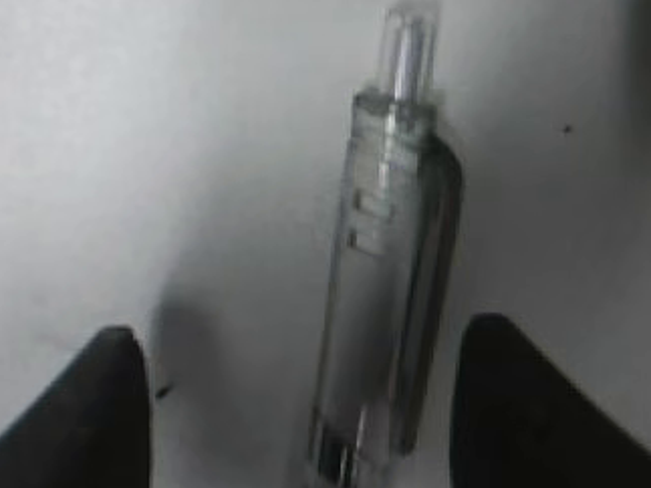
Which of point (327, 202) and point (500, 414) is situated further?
point (327, 202)

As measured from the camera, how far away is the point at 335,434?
12.8 centimetres

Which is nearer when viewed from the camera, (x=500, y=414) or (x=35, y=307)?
(x=500, y=414)

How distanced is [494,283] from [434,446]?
2.4 cm

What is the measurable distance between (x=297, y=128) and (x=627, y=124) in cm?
4.1

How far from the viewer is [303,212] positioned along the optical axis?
0.124m

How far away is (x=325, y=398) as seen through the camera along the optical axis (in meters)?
0.128

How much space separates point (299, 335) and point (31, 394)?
3.6 centimetres

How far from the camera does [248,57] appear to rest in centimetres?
11.8

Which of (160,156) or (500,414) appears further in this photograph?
(160,156)

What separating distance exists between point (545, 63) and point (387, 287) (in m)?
0.033

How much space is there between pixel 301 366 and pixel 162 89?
40mm

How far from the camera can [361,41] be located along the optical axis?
0.387 feet

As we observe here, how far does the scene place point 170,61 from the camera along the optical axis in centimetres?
11.8

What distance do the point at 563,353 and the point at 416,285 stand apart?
0.022 metres

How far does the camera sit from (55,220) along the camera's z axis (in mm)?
124

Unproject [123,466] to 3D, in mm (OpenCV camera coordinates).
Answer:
(-22, 24, 107)

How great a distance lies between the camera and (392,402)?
0.418ft

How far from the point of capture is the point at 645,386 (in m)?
0.132

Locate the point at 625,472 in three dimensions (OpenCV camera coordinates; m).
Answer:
(0.026, 0.019, 0.086)

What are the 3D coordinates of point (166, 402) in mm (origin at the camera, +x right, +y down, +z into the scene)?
(-21, 21, 131)
